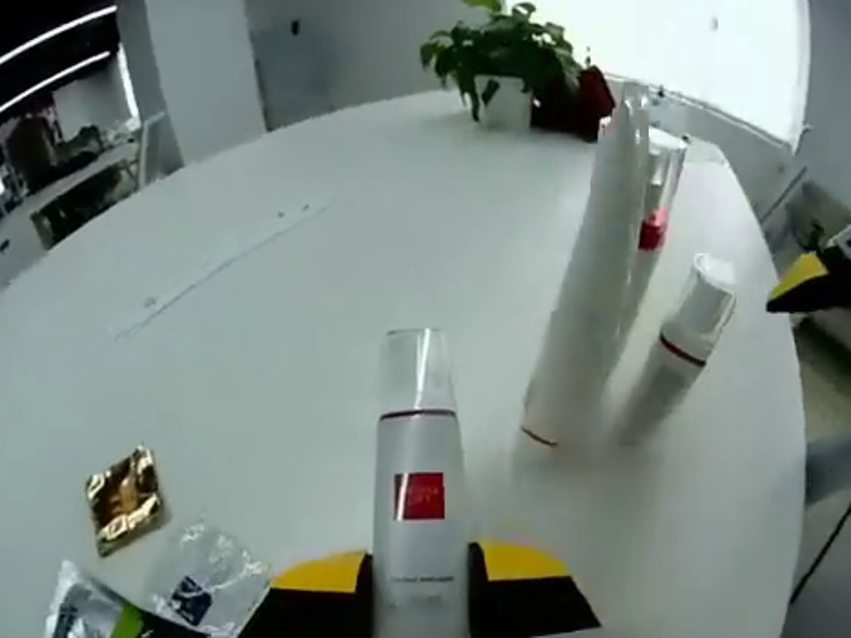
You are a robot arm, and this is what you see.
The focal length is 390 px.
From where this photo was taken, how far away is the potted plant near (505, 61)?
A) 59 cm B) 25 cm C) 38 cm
A
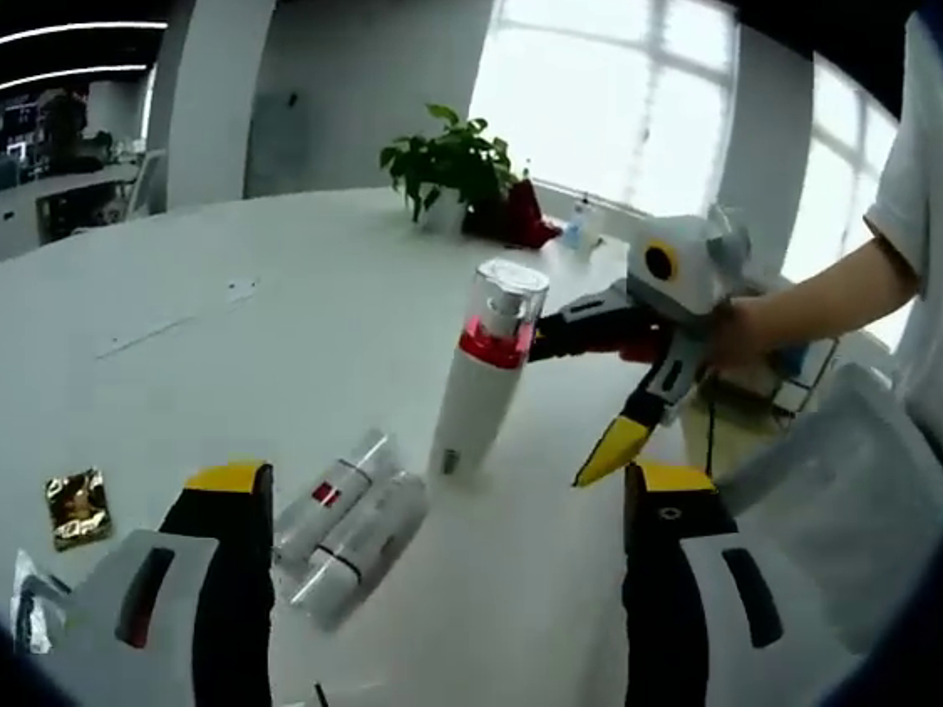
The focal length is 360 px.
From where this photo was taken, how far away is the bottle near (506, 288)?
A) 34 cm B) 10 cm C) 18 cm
C
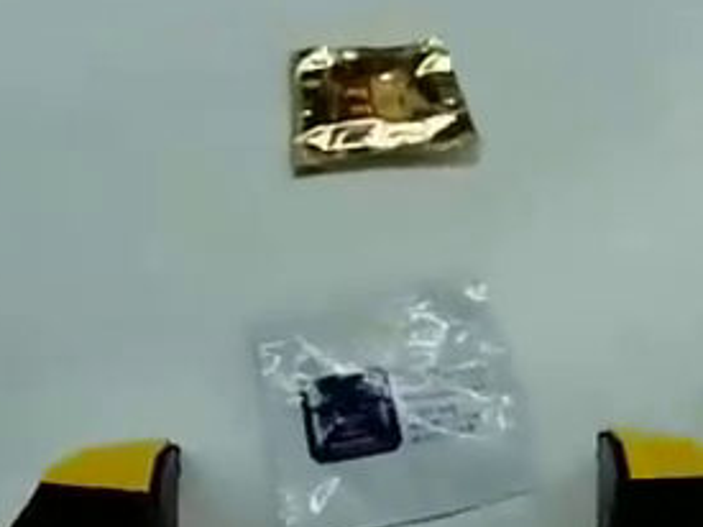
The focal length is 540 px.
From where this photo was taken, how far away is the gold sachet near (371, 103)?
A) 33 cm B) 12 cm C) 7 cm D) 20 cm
D
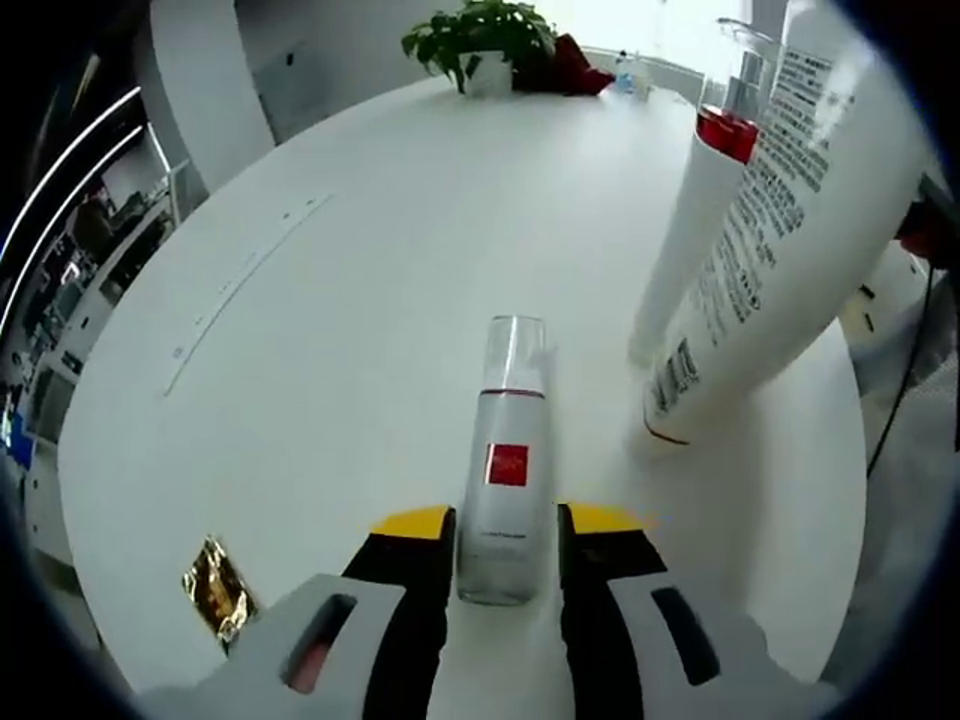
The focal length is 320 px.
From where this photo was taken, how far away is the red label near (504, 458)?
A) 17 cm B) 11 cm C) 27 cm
B
